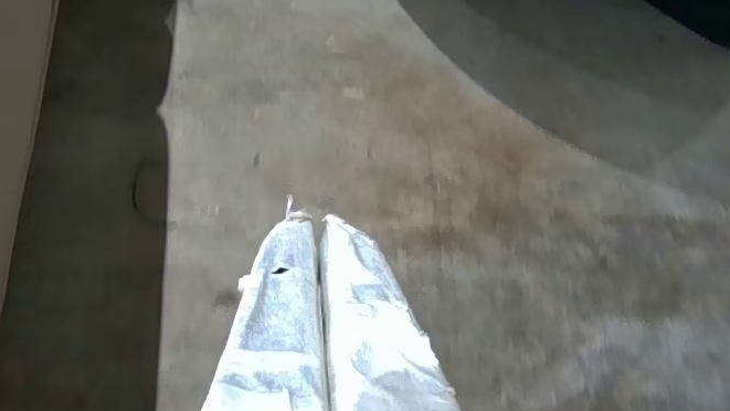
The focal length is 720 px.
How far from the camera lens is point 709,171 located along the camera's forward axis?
997 millimetres

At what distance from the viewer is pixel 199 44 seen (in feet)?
3.074

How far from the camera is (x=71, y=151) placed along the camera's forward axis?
0.801 metres

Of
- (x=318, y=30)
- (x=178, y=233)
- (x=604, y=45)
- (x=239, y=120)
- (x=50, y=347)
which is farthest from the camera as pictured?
(x=604, y=45)

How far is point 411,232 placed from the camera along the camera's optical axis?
845 mm

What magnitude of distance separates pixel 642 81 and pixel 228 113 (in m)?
0.572

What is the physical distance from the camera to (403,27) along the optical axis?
103.1 centimetres

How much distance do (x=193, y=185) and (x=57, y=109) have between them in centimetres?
19.5

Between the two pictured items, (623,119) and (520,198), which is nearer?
(520,198)

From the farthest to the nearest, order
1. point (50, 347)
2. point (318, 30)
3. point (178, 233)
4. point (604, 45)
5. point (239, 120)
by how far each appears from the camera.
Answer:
point (604, 45) → point (318, 30) → point (239, 120) → point (178, 233) → point (50, 347)

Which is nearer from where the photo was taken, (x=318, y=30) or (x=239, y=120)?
(x=239, y=120)

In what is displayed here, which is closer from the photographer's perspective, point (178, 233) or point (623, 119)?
point (178, 233)

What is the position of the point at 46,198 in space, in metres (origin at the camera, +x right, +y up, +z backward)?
(-0.356, 0.010, -0.761)

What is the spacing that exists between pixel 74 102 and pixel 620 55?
74.5cm

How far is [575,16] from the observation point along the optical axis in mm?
1116

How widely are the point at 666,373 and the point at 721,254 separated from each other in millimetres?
190

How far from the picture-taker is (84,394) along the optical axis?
653mm

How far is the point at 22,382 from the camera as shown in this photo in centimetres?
64.3

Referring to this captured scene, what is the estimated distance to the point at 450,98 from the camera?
973 millimetres

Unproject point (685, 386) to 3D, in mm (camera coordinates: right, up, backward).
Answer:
(338, -196, -813)

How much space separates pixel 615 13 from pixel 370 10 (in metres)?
0.365

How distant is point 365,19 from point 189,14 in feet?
0.789

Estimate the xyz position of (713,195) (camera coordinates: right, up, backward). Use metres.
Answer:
(0.427, 0.009, -0.977)
